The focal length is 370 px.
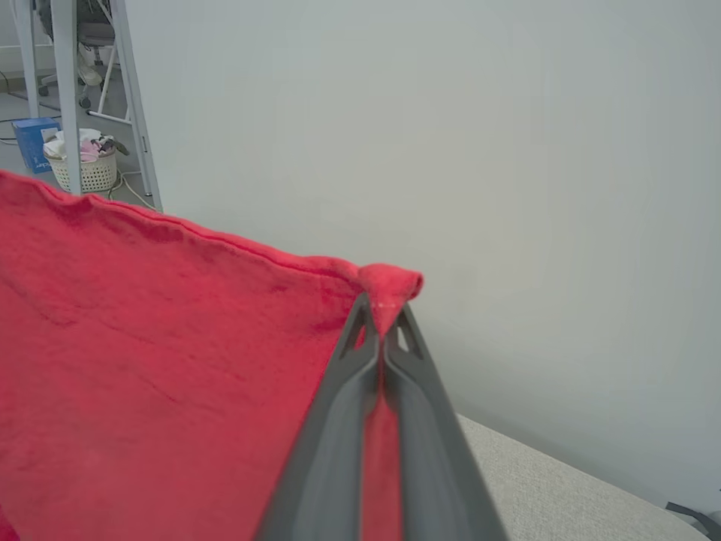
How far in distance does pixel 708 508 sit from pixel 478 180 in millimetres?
600

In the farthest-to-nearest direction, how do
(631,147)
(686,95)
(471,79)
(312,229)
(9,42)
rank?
(9,42)
(312,229)
(471,79)
(631,147)
(686,95)

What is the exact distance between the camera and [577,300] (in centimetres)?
47.3

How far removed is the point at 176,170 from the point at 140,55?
0.696 feet

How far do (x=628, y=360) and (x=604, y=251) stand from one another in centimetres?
16.1

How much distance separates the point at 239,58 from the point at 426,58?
11.89 inches

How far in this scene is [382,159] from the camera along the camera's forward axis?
52.0 centimetres

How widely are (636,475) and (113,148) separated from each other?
1909 millimetres

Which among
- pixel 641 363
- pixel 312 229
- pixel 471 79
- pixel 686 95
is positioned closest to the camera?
pixel 686 95

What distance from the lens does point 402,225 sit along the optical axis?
0.551m

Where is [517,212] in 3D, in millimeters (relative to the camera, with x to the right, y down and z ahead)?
(198, -73, 461)

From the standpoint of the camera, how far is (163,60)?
2.121 feet

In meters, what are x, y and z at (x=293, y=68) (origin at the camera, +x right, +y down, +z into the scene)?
(-0.097, -0.290, 0.526)

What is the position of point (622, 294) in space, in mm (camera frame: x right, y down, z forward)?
(321, 29, 443)

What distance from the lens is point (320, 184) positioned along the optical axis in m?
0.595

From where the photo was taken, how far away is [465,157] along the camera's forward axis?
463mm

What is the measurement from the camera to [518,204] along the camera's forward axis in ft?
1.498

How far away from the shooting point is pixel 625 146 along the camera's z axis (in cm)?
37.7

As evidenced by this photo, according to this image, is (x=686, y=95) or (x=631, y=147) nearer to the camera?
(x=686, y=95)

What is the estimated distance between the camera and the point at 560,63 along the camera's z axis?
0.374 m

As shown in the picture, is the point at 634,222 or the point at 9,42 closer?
the point at 634,222

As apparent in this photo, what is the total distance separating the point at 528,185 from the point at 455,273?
160 millimetres

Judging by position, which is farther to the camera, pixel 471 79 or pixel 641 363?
pixel 641 363
